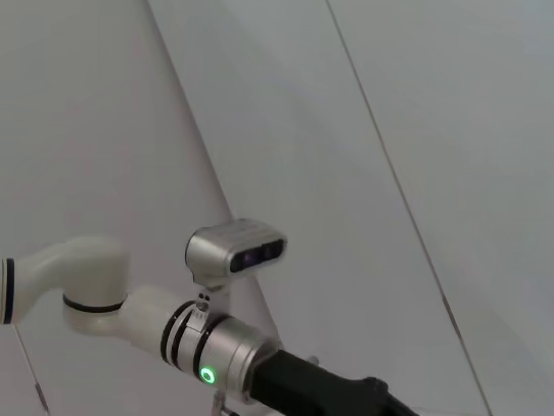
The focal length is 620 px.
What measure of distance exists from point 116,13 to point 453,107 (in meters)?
0.652

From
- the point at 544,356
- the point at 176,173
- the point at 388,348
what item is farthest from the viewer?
the point at 176,173

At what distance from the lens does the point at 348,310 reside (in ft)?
2.918

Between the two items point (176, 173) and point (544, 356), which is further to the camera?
point (176, 173)

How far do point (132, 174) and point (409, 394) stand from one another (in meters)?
0.563

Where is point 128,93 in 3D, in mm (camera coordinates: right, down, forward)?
(-257, -198, 1065)

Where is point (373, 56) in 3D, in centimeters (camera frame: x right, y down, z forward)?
(11.3, -17.7, 72.4)

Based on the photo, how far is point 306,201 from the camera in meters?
0.901

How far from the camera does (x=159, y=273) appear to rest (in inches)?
41.14

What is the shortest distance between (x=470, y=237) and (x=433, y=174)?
8.0 cm

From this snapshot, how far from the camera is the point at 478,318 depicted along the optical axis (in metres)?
0.703

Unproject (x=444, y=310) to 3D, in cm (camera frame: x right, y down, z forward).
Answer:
(19.7, 12.1, 74.0)

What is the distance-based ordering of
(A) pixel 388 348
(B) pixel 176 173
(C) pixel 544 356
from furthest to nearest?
1. (B) pixel 176 173
2. (A) pixel 388 348
3. (C) pixel 544 356

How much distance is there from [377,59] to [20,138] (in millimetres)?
573

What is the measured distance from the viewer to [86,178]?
100.6cm

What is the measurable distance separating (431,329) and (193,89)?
0.587 meters

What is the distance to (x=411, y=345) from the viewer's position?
0.800 metres

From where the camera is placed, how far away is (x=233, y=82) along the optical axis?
96.5cm

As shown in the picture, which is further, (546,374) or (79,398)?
(79,398)

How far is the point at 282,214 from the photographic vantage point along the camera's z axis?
962 mm

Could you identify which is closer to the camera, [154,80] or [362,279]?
[362,279]

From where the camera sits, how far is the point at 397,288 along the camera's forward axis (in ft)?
2.607

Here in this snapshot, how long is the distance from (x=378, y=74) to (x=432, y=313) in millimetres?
294
